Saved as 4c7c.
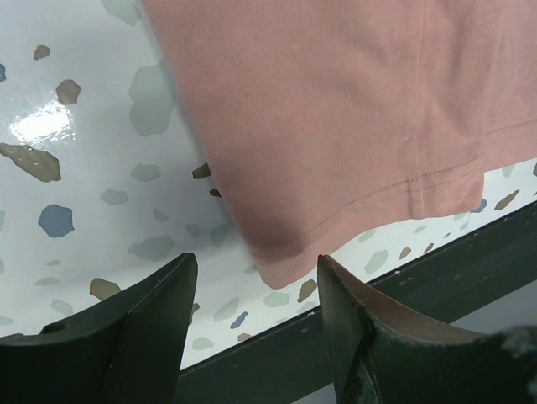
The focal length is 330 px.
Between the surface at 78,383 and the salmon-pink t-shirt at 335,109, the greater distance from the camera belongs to the salmon-pink t-shirt at 335,109.
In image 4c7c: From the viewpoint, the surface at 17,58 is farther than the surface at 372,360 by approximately 0.024 metres.
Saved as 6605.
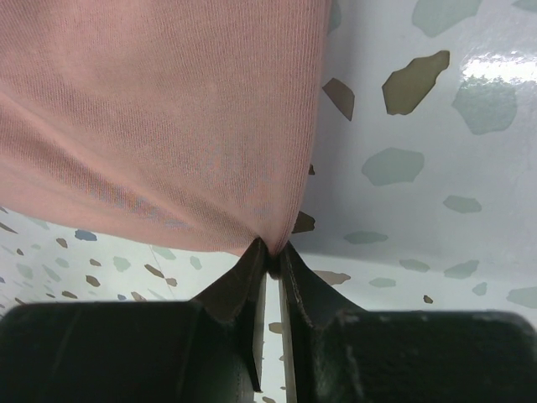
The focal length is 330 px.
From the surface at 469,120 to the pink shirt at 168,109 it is 0.098 metres.
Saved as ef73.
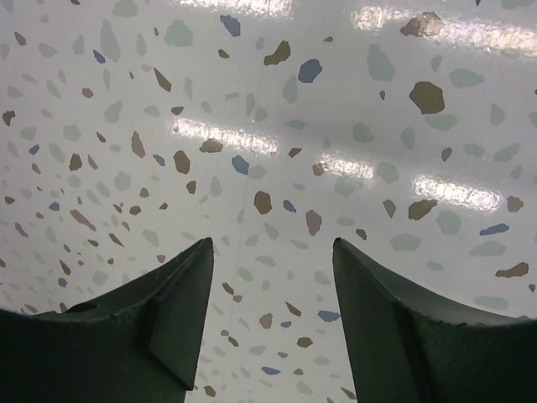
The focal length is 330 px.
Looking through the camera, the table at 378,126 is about 0.204 metres away.
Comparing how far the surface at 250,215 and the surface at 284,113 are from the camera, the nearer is the surface at 284,113.
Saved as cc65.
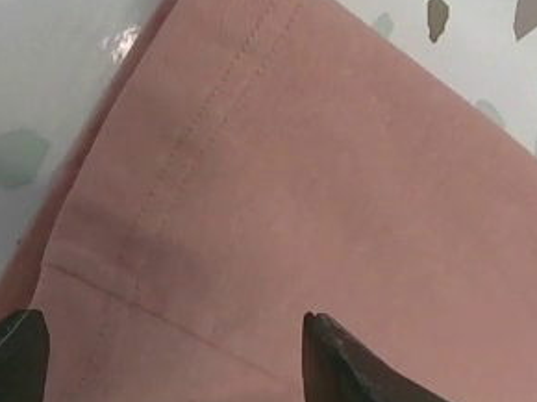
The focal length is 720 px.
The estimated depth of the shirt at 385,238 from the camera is 0.214 metres.
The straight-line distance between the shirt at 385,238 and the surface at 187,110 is 0.071 metres.
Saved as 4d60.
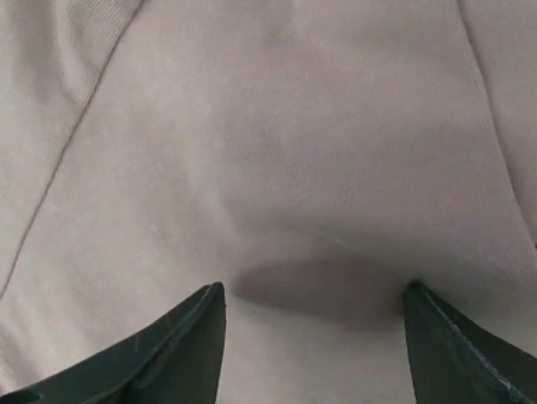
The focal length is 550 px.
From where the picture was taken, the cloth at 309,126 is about 0.136 metres away.
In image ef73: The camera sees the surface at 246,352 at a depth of 0.330 metres.
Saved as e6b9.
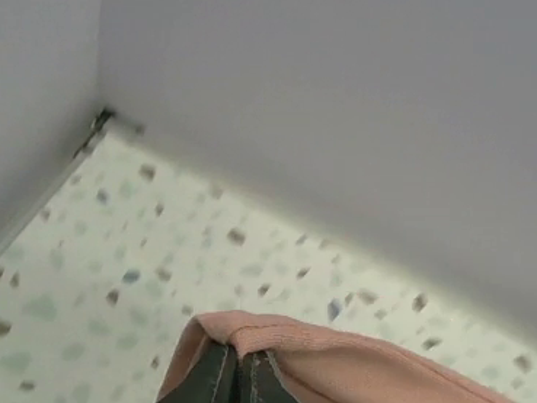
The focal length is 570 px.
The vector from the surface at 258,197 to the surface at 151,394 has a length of 0.249 metres.
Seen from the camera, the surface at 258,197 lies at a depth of 0.625 metres.
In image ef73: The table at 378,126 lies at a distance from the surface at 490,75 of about 0.063 metres.
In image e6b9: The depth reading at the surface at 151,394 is 0.460 metres.
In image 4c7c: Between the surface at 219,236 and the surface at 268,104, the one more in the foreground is the surface at 268,104.
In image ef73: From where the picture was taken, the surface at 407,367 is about 0.067 metres away.
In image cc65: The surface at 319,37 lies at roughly 0.190 metres from the camera.
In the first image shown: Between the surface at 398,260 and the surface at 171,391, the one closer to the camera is the surface at 171,391.
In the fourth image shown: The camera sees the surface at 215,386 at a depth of 0.204 metres.
